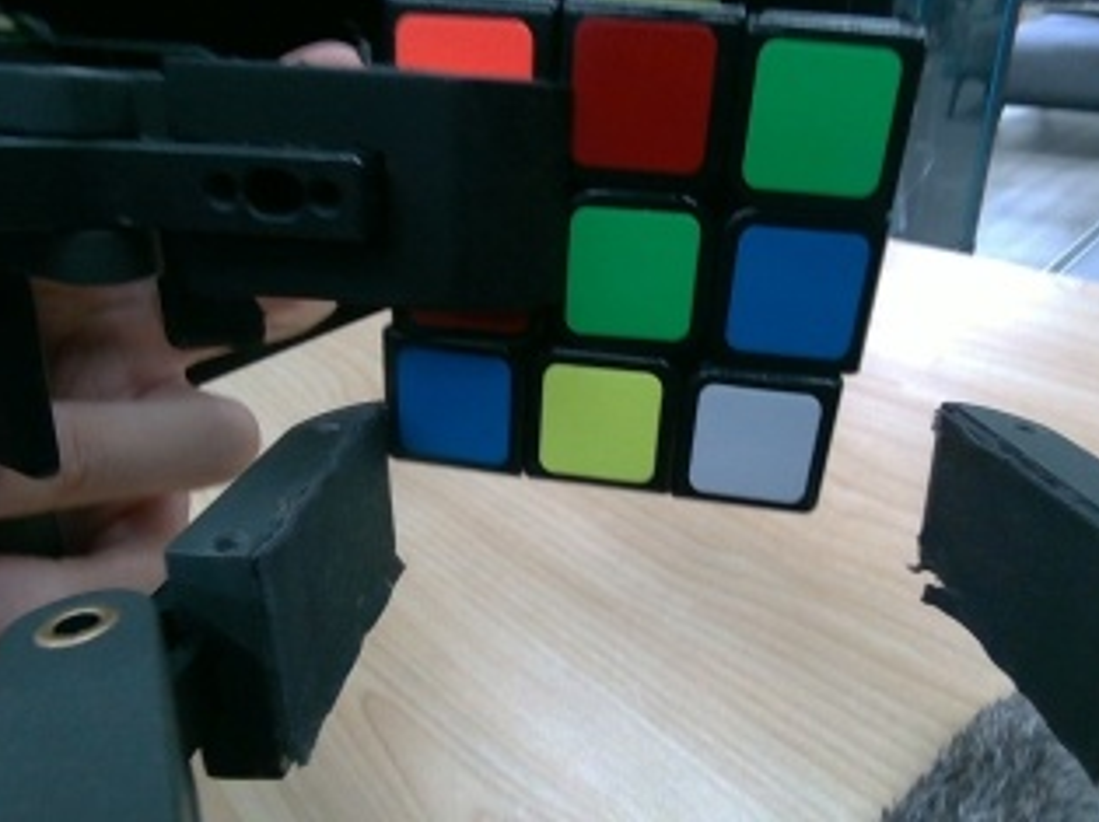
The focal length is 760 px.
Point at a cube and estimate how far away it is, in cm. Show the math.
Position in the image: (645, 246)
Edge pixels: (626, 339), (636, 210)
Size in the image = sqrt((636 - 626)**2 + (339 - 210)**2) = 129 px
Actual size ~ 1.2 cm
Depth = focal length * actual size / size in the image = 760 * 1.2 / 129 = 7.1 cm
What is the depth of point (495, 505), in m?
0.327
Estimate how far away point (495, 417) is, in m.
0.079
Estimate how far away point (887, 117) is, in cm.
6.5
